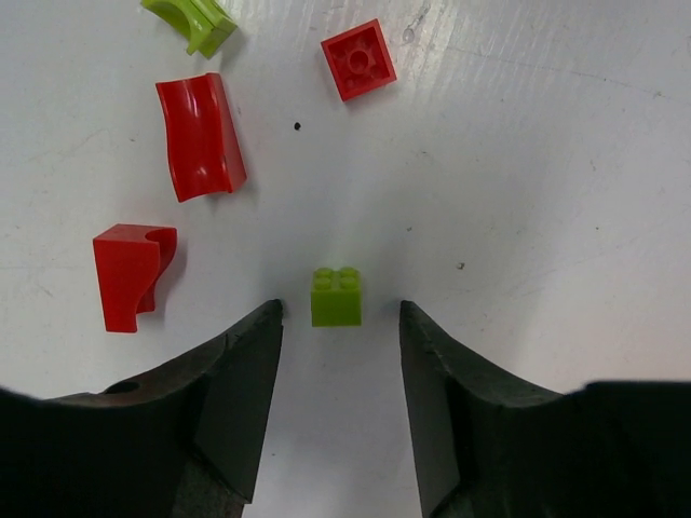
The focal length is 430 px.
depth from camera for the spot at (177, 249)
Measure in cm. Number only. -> 14.2
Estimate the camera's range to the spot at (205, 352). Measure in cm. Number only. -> 9.5
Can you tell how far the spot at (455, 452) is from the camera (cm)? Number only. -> 6.2
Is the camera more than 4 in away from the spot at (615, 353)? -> yes
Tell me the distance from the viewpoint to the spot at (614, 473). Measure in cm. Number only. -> 3.1
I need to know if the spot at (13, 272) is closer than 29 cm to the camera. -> yes
